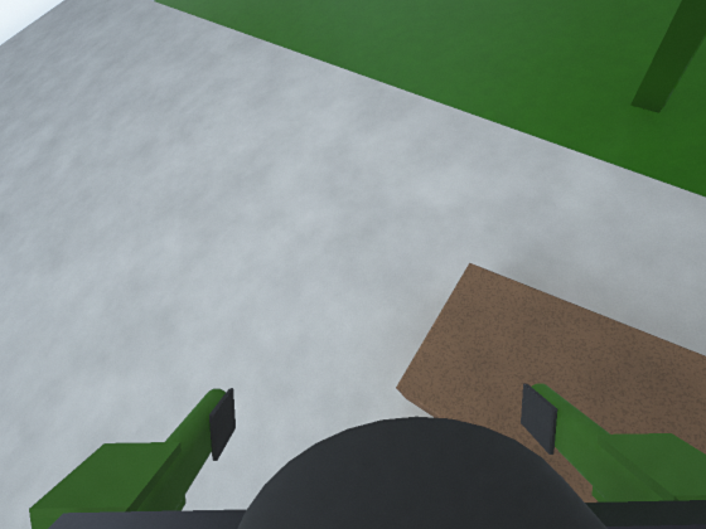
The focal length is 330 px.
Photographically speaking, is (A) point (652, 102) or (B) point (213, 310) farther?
(A) point (652, 102)

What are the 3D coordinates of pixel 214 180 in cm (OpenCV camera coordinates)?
(-14.9, -9.0, 36.4)

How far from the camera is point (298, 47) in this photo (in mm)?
2151

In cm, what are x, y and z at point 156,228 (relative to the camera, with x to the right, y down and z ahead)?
(-20.6, -3.7, 35.1)

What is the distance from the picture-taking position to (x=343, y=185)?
12.08 inches

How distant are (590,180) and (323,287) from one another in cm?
20.9

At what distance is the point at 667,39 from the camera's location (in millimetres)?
1052

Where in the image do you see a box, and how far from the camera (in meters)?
[572, 359], 0.152 meters

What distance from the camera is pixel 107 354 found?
285mm

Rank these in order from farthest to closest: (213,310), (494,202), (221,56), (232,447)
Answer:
(221,56), (213,310), (494,202), (232,447)

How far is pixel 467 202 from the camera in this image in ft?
0.858

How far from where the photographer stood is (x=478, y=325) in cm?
17.1

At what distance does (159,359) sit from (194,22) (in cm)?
61.3

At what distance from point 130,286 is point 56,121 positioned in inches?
17.71

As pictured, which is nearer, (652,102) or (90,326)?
(90,326)

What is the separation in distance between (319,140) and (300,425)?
0.269 metres

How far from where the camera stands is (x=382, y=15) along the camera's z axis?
2.050 metres

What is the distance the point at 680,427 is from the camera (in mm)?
130
